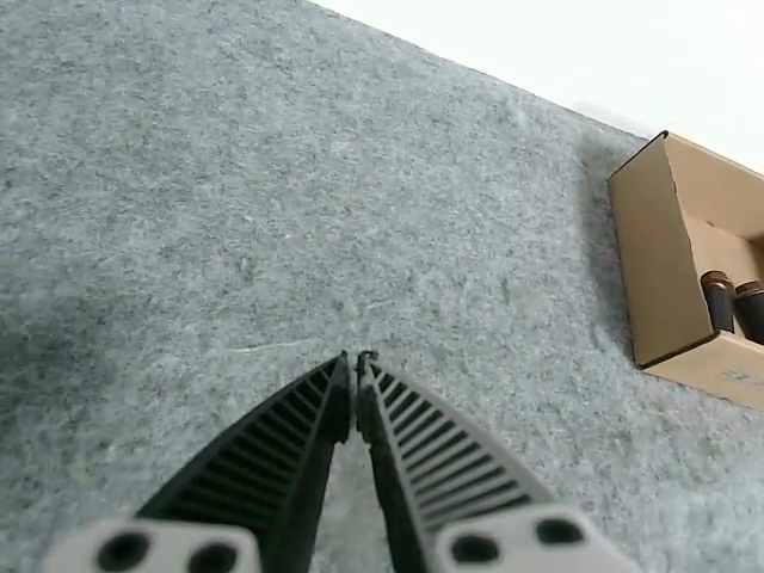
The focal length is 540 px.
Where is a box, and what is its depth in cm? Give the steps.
Position in the image: (666, 179)
Opposite edges: (686, 140), (686, 383)
Apparent span = 383 − 140 = 243 px
Physical span ≈ 15.6 cm
Distance from the camera = focal length × physical span ÷ apparent span = 540 × 15.6 ÷ 243 = 34.7 cm
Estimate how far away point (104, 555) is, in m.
0.068
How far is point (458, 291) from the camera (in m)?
0.281
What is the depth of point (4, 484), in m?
0.170
